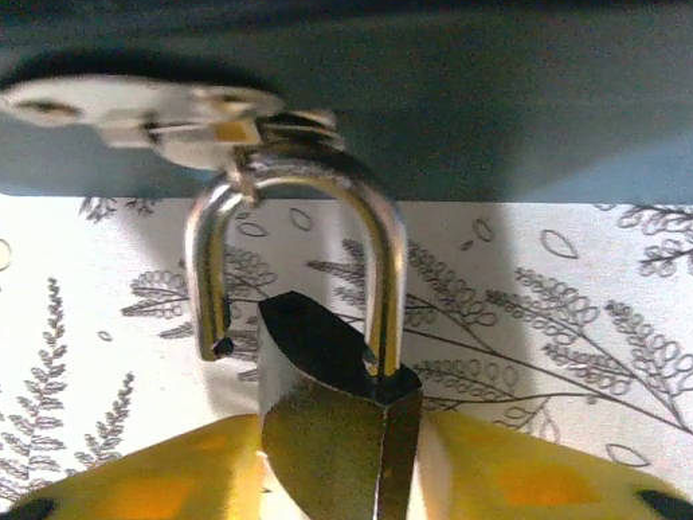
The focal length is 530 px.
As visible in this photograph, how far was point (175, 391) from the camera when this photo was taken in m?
0.11

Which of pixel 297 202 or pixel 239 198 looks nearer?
pixel 239 198

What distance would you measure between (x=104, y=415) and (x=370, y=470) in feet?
0.20

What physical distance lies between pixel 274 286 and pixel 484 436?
0.05m

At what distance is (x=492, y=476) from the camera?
0.236ft

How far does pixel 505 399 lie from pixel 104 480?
0.07m

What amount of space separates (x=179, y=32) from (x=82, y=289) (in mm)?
91

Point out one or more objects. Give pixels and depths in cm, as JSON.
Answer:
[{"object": "blue tin", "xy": [506, 120], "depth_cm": 5.3}, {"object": "fern-printed table", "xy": [602, 308], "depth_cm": 9.1}, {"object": "silver hasp", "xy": [130, 106], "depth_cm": 4.9}, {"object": "padlock", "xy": [329, 448], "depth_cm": 8.1}]

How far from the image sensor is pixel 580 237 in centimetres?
9.3

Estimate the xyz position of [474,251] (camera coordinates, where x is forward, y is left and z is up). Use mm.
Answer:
(96, -23, 2)

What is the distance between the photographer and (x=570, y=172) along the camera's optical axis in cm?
7.1

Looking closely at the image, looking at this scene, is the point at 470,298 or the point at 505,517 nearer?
the point at 505,517

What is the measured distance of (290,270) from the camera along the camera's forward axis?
10.3 centimetres

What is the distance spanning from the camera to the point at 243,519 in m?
0.06

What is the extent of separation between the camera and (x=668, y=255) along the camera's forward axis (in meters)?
0.09

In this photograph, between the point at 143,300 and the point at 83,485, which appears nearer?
the point at 83,485

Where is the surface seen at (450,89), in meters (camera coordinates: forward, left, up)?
(0.045, -0.009, 0.015)

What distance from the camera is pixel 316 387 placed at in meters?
0.08
